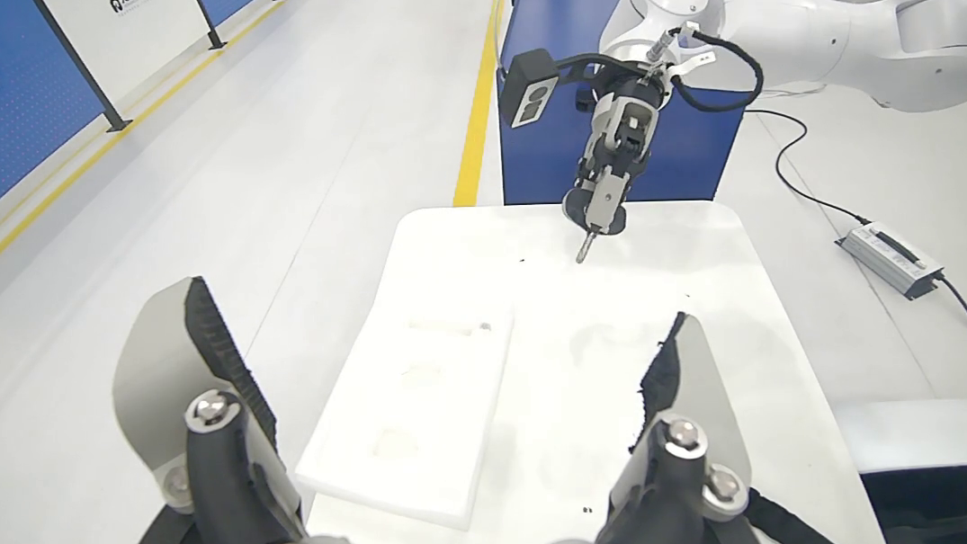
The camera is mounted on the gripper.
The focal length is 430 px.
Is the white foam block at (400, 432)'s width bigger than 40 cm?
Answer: Nope
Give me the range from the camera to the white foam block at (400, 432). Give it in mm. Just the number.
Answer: 505
